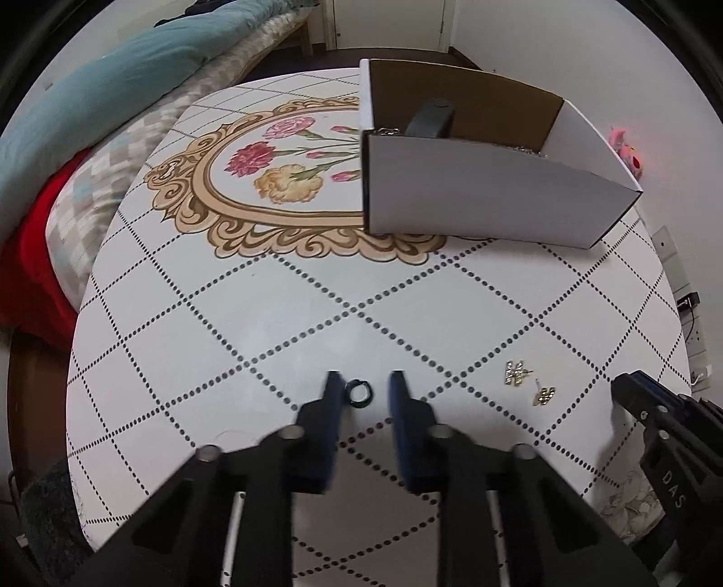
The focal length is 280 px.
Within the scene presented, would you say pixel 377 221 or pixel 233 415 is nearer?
pixel 233 415

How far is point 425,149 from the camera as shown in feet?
0.337

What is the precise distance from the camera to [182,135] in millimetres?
229

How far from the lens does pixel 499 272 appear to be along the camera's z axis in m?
0.153

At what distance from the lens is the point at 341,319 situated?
14.3cm

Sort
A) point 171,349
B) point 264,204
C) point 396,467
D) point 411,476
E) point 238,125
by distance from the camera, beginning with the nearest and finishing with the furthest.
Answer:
point 411,476 < point 396,467 < point 171,349 < point 264,204 < point 238,125

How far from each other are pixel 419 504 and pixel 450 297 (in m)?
0.110

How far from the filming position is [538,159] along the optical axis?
0.097m

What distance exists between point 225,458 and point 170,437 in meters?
0.085

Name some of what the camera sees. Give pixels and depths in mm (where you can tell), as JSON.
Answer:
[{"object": "white dotted tablecloth", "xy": [270, 325], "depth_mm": 142}, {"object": "open white cardboard box", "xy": [488, 190], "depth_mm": 123}, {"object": "teal blanket", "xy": [112, 90]}]

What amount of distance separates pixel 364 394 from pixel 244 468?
0.071 meters

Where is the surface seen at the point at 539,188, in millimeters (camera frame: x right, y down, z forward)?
(93, -63, 115)

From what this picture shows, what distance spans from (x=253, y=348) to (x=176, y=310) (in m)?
0.063

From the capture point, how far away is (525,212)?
0.446 ft

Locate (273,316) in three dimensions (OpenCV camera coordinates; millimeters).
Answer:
(-48, 5, 144)

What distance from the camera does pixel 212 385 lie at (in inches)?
5.07

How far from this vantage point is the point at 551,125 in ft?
0.554

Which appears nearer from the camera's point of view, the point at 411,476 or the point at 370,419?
the point at 411,476
